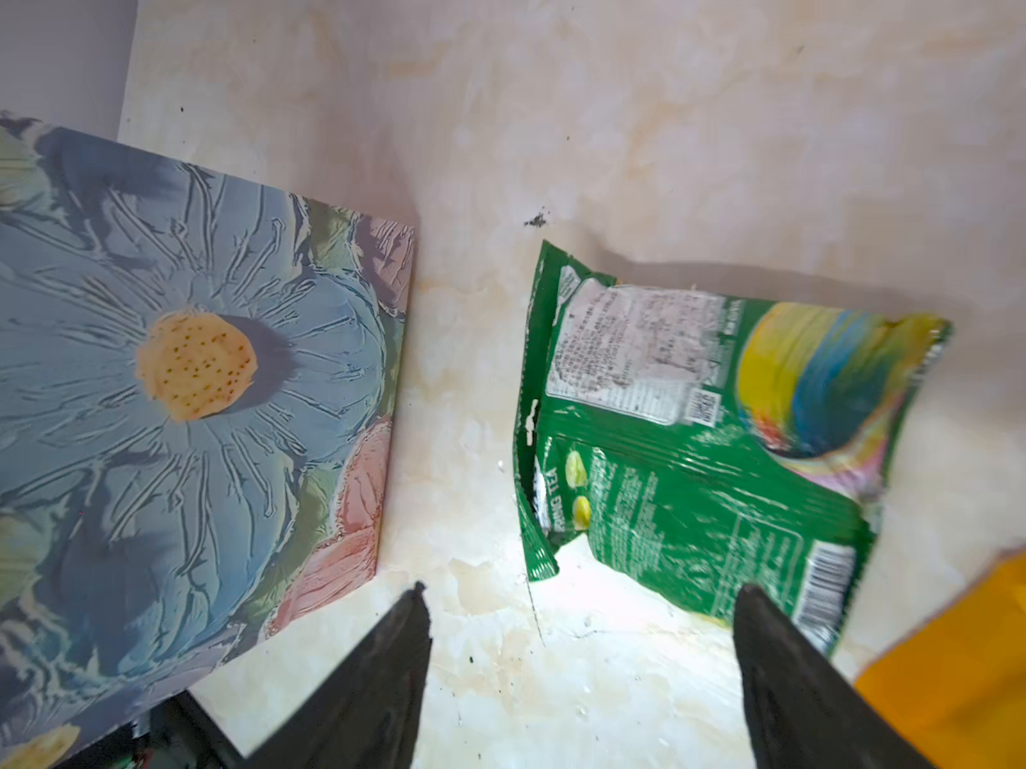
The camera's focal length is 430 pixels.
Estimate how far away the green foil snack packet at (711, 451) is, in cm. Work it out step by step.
Physical size ≈ 13.3 cm
Edges: (519, 415), (883, 484)
Apparent size = √((883 - 519)² + (484 - 415)²) = 370 px
Depth = focal length × physical size / apparent size = 430 × 13.3 / 370 = 15.5 cm
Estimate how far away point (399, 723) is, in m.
0.081
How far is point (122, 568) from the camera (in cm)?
15.1
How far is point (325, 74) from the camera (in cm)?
31.2
